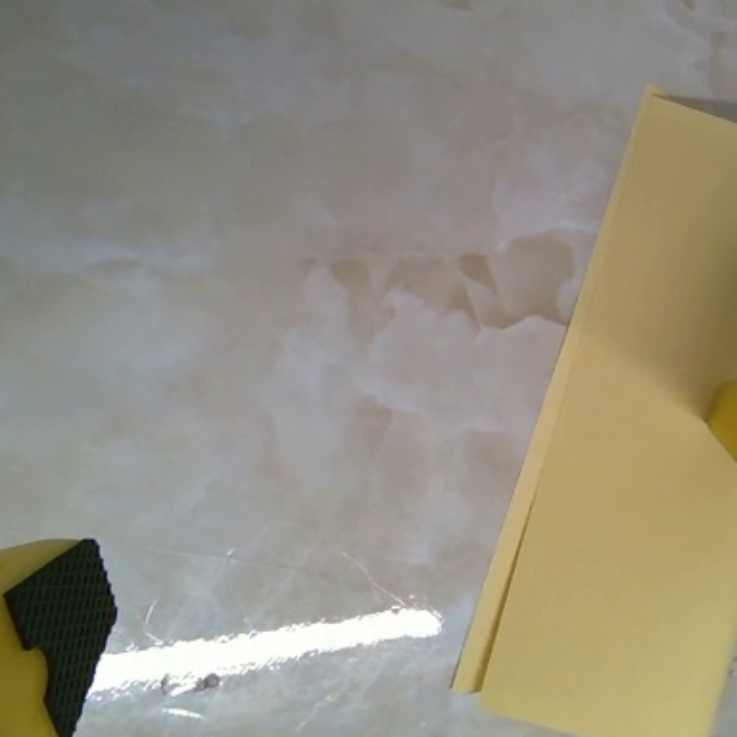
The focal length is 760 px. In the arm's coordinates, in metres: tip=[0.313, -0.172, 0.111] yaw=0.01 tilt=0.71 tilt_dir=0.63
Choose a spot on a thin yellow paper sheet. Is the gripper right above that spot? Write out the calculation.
Thin yellow paper sheet: at (609, 613)
Where the gripper would land: (233, 431)
Gap right in the image ≈ 0.119 m
Gap up in the image ≈ -0.075 m
Image right, in the arm's axes = (cos(yaw), sin(yaw)) = (cos(0.01), sin(0.01)) = (1.000, 0.010)
Image up, in the arm's axes = (-sin(yaw), cos(yaw)) = (-0.010, 1.000)
Move = gap right × image right + gap up × image up = 0.119 × (1.000, 0.010) + (-0.075) × (-0.010, 1.000) = (0.120, -0.074) m
Target = tip + move = (0.313, -0.172) + (0.120, -0.074) = (0.433, -0.246) m
Length of the move = √(0.120² + (-0.074)²) = 0.141 m
Lined up (within 0.02 m)? 0.141 ≥ 0.02, so no
